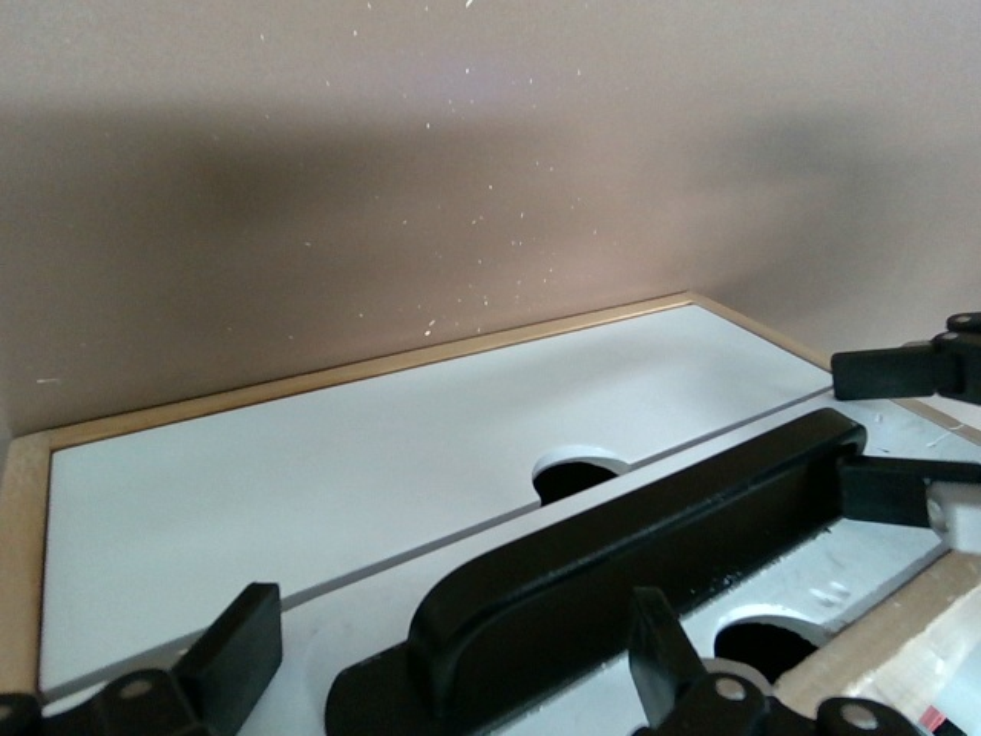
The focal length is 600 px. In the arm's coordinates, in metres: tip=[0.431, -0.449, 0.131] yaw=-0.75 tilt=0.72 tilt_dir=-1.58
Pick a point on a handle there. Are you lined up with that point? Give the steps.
Handle there: at (454, 675)
Spot straight below the gripper: (458, 599)
Gap right in the image ≈ -0.014 m
Gap up in the image ≈ 0.014 m (measured in the arm's xy plane; from this camera angle, the point appears below the landing spot)
Image right, in the arm's axes = (cos(yaw), sin(yaw)) = (cos(-0.75), sin(-0.75)) = (0.732, -0.682)
Image up, in the arm's axes = (-sin(yaw), cos(yaw)) = (0.682, 0.732)
Move = gap right * image right + gap up * image up = -0.014 * (0.732, -0.682) + 0.014 * (0.682, 0.732) = (-0.001, 0.020) m
Goal = tip + move = (0.431, -0.449) + (-0.001, 0.020) = (0.430, -0.429) m
Length of the move = sqrt((-0.001)^2 + 0.020^2) = 0.02002 m
Lined up (within 0.02 m)? 0.02002 >= 0.02, so no
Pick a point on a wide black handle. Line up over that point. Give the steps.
Wide black handle: at (644, 537)
Spot straight below the gripper: (458, 599)
Gap right in the image ≈ 0.045 m
Gap up in the image ≈ 0.019 m
Image right, in the arm's axes = (cos(yaw), sin(yaw)) = (cos(-0.75), sin(-0.75)) = (0.732, -0.682)
Image up, in the arm's axes = (-sin(yaw), cos(yaw)) = (0.682, 0.732)
Move = gap right * image right + gap up * image up = 0.045 * (0.732, -0.682) + 0.019 * (0.682, 0.732) = (0.046, -0.017) m
Goal = tip + move = (0.431, -0.449) + (0.046, -0.017) = (0.477, -0.466) m
Length of the move = sqrt(0.046^2 + (-0.017)^2) = 0.049 m
Lined up to begin with (within 0.02 m)? 0.049 >= 0.02, so no
